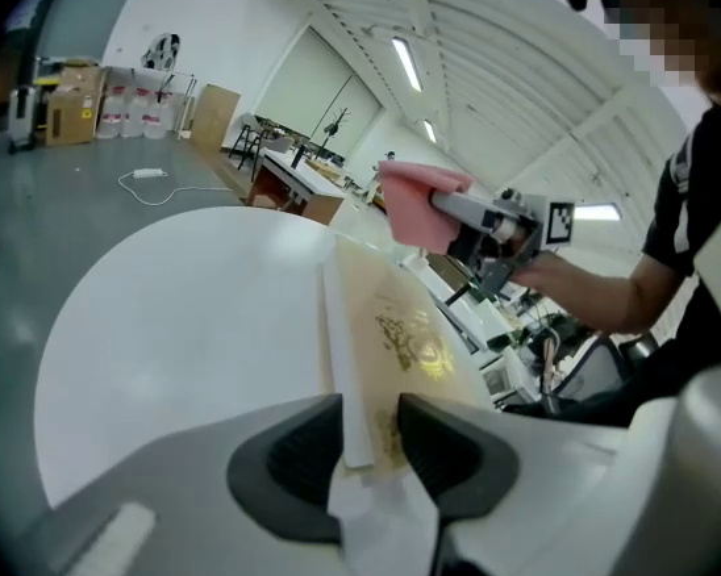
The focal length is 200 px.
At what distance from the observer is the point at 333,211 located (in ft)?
5.112

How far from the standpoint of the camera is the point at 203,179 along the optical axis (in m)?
1.414

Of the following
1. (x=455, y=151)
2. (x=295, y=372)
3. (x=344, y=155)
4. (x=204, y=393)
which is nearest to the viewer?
(x=204, y=393)

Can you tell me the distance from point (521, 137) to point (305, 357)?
4076 millimetres

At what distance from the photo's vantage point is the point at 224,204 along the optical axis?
1.347 meters

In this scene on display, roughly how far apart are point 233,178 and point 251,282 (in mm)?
2776

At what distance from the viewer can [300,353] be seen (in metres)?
0.157

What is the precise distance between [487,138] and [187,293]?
4879mm

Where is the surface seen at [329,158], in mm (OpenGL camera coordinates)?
(-892, 3667, -5030)

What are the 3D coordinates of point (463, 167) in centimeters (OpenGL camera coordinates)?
(280.0, 335.0, -459.1)

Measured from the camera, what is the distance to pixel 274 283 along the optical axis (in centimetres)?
19.9

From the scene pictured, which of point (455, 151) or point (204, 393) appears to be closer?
point (204, 393)

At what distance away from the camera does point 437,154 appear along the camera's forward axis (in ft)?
15.494

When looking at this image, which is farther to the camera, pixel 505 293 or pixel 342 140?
pixel 342 140

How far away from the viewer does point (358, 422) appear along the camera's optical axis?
4.25 inches

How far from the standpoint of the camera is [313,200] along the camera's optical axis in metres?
1.276

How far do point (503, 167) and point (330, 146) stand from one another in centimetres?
436.2

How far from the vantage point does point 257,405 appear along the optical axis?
0.365 ft

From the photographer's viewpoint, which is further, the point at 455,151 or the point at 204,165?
the point at 455,151

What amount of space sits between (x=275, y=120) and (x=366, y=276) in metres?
4.747

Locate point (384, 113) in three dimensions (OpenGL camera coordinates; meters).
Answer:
(0.651, 5.065, -4.658)

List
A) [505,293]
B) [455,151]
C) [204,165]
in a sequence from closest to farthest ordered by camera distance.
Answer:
[505,293], [204,165], [455,151]

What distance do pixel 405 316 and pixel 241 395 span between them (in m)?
0.146
